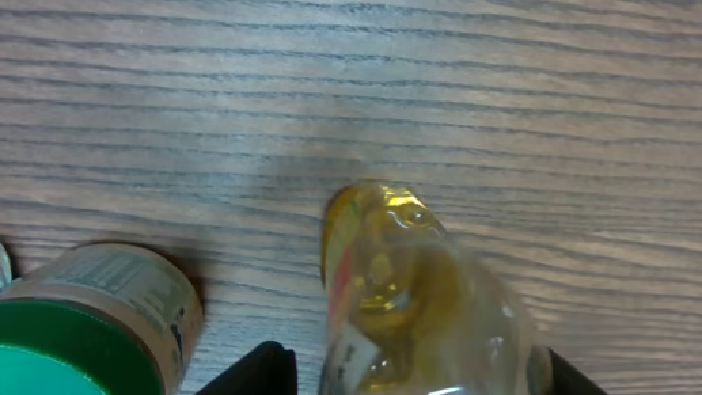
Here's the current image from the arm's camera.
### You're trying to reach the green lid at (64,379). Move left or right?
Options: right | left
left

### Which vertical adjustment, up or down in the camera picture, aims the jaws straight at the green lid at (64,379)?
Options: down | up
down

